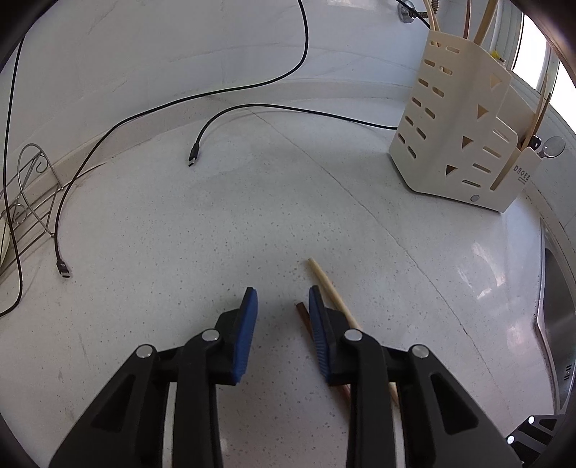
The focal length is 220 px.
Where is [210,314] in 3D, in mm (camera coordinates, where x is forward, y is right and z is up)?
(122, -44, -44)

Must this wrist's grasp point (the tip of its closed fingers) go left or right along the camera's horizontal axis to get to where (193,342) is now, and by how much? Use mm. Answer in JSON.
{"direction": "left", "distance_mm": 33}

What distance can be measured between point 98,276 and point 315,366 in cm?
16.8

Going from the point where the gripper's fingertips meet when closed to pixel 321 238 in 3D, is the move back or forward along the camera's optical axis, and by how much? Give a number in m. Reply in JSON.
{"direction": "forward", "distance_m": 0.028}

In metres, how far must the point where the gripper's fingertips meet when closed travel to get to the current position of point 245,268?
0.033

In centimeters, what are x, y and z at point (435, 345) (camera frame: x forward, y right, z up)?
(11.5, 10.5, -7.2)

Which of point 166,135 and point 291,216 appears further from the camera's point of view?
point 166,135

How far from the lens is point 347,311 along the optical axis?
0.418 feet

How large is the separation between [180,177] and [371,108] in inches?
13.80

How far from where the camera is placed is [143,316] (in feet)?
0.378

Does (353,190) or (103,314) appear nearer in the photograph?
(103,314)

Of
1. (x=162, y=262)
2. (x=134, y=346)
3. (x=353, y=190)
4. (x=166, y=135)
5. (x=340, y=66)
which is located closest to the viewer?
(x=134, y=346)

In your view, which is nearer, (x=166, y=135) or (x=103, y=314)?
(x=103, y=314)

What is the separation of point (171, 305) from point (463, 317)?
0.215m

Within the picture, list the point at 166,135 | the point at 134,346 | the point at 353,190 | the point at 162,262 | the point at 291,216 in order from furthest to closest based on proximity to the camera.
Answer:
the point at 166,135 → the point at 353,190 → the point at 291,216 → the point at 162,262 → the point at 134,346

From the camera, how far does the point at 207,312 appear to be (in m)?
0.122

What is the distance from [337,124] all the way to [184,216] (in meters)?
0.234

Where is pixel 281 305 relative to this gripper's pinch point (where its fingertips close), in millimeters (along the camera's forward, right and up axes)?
(-2, -2, -3)

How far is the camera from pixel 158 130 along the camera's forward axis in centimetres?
23.0

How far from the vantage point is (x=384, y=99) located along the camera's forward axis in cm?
39.2

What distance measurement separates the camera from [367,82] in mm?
353

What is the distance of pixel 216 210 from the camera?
167 mm

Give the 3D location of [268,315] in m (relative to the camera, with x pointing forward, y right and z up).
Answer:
(0.125, -0.010, -0.043)

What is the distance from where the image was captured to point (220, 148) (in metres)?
0.216

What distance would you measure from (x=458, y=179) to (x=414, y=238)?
96 mm

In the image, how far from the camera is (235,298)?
0.129 meters

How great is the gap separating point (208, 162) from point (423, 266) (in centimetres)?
21.7
